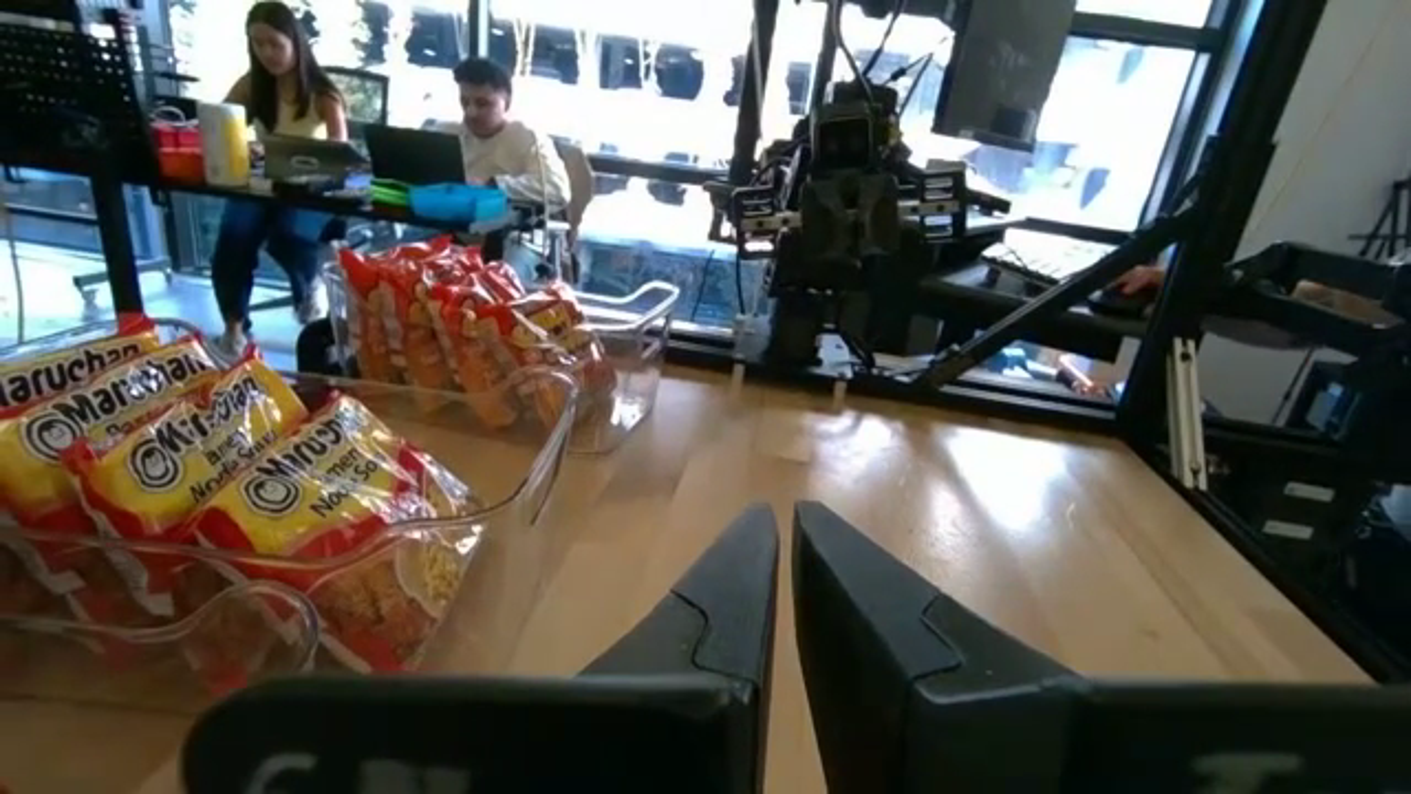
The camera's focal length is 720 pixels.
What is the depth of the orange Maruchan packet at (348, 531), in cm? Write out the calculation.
True size ≈ 10.3 cm
Endpoints: (258, 460), (445, 607)
Size in the image = √((445 − 258)² + (607 − 460)²) = 238 px
Depth = focal length × true size / size in the image = 720 × 10.3 / 238 = 31.2 cm
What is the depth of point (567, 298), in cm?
59.3
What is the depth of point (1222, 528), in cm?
56.5
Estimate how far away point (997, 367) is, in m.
0.830
